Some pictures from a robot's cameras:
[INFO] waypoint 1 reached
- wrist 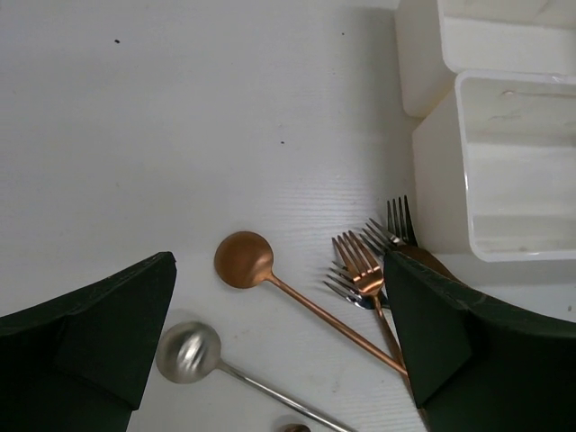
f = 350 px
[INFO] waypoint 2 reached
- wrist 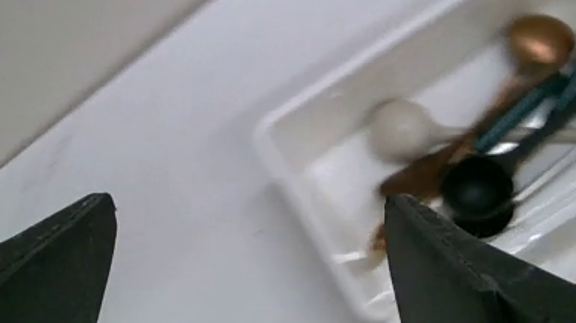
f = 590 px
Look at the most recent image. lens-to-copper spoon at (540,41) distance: 41.3 cm
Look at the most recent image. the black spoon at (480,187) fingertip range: 27.7 cm
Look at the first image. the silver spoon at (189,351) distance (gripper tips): 15.9 cm
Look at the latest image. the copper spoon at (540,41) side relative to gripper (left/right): right
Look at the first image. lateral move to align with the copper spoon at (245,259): left 3.1 cm
